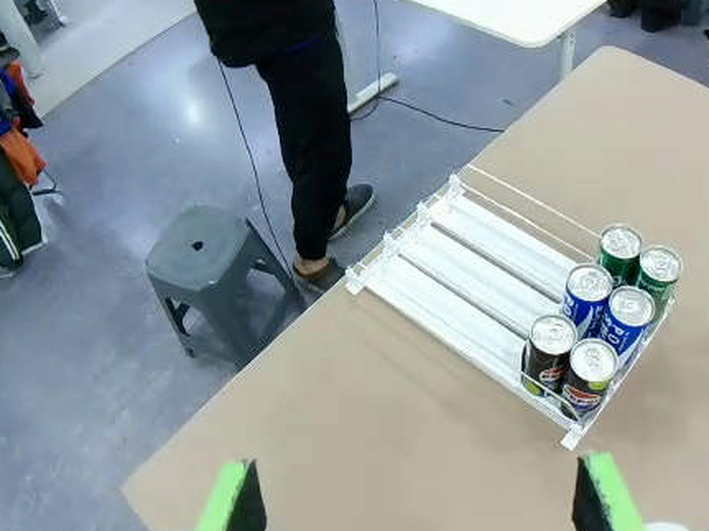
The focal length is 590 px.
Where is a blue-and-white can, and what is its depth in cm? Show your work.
Pixel: (632, 308)
Endpoints: (611, 343), (640, 290)
Span in the image = √((640 - 611)² + (343 - 290)²) = 60 px
Physical span ≈ 6.7 cm
Depth = focal length × physical span / span in the image = 590 × 6.7 / 60 = 65.9 cm
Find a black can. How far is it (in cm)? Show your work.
Pixel: (551, 341)
Endpoints: (525, 347), (567, 361)
Span in the image = √((567 - 525)² + (361 - 347)²) = 44 px
Physical span ≈ 4.8 cm
Depth = focal length × physical span / span in the image = 590 × 4.8 / 44 = 64.4 cm
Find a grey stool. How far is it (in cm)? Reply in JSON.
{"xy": [204, 258], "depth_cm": 147.9}
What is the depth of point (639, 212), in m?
0.864
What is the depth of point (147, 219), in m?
2.139
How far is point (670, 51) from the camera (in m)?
2.590
